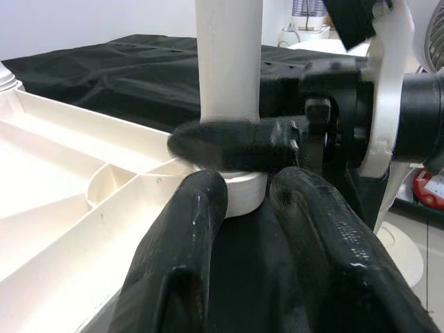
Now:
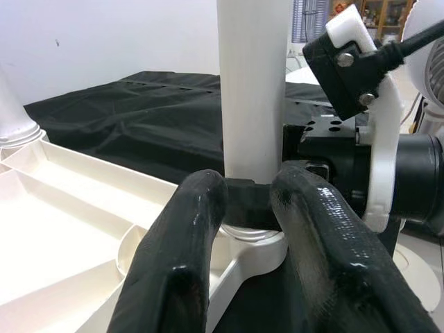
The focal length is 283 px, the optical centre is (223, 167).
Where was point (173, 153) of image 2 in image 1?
[156, 106]
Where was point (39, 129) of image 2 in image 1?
[15, 79]
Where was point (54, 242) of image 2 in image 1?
[23, 183]
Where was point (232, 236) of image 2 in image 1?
hidden
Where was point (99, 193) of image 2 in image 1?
[74, 138]
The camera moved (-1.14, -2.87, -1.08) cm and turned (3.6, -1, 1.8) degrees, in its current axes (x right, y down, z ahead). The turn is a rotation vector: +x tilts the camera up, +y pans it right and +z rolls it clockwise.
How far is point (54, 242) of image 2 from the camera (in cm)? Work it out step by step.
In image 1: (23, 183)
Lens distortion: small
Corrected for the turn = (23, 183) rotated by (-3.6, 1, -1.8) degrees = (30, 207)
Shift in y = 207 - 242 = -35 px
Pixels from centre = 207 - 167 = 40 px
Depth = (focal length * move down - pixels from centre * move ahead) / shift = (283 * (-2.87) - 40 * (-1.08)) / (-35) = (-812.21 - (-43.2)) / (-35) = -769.01 / (-35) = 22.0 cm
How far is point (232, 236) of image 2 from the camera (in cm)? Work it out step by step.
In image 1: hidden, so can't triangulate
Estimated depth ≈ 16.4 cm
